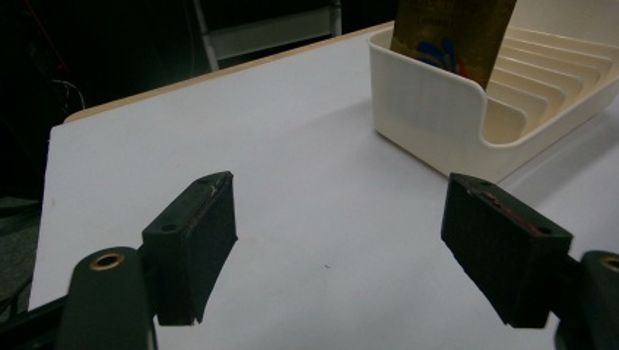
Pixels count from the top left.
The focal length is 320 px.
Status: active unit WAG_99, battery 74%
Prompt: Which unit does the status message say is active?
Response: WAG_99

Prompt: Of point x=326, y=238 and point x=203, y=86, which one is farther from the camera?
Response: point x=203, y=86

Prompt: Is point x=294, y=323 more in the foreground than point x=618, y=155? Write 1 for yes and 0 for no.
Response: 1

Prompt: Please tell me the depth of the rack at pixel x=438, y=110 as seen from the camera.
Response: 9.2 inches

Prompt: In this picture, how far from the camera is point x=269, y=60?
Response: 20.0 inches

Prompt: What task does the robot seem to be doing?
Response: It seems to be putting a gold packet into a slotted holder or taking it out.

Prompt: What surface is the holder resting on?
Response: A white tabletop

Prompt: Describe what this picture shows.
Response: An open black gripper is over a white tabletop, with a cream slotted holder at the upper right that has a shiny gold item standing in it.

